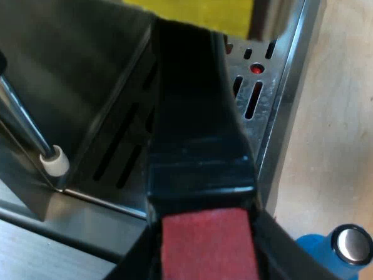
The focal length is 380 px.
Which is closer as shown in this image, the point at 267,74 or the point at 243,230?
the point at 243,230

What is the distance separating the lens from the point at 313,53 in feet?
1.248

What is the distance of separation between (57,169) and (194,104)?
0.137 m

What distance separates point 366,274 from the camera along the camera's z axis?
0.262 metres

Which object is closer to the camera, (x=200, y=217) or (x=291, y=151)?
(x=200, y=217)

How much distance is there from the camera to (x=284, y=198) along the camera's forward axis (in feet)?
0.962

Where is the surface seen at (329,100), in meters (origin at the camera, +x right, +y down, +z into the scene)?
(0.131, -0.036, 0.348)

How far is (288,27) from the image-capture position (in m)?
0.318

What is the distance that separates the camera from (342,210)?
288 mm

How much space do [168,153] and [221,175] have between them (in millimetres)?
14

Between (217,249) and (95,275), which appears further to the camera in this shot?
(95,275)

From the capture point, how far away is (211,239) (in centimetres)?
8.1

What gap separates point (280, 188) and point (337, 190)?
0.045m

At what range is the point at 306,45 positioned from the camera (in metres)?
0.310

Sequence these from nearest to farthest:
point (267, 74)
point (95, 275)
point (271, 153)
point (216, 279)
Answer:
point (216, 279) < point (95, 275) < point (271, 153) < point (267, 74)

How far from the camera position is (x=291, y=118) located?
0.917 feet

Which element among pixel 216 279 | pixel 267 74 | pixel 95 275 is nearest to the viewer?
pixel 216 279

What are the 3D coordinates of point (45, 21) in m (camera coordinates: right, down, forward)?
(-0.066, -0.055, 0.182)

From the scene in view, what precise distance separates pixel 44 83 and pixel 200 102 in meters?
0.121

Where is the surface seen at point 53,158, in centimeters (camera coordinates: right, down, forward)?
(-7.3, 1.0, 20.9)

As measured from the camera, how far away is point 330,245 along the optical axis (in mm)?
211

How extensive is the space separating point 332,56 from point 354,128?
8.6cm
